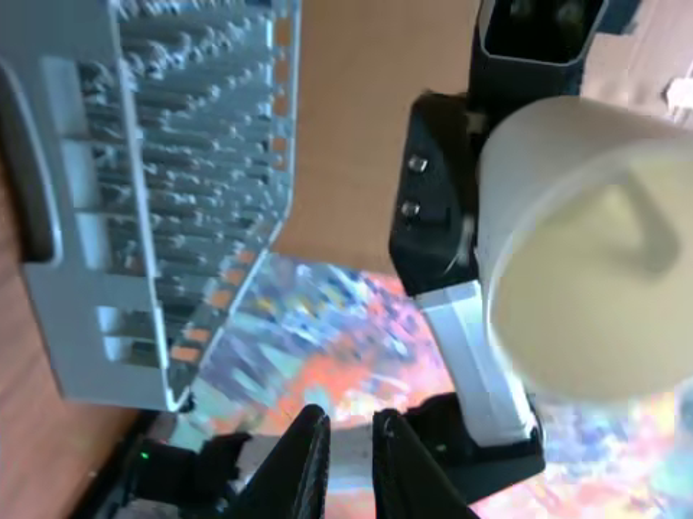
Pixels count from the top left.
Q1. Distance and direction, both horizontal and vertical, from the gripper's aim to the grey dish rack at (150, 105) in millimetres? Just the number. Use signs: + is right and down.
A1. [-171, -16]

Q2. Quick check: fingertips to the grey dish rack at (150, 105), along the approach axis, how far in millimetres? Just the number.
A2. 344

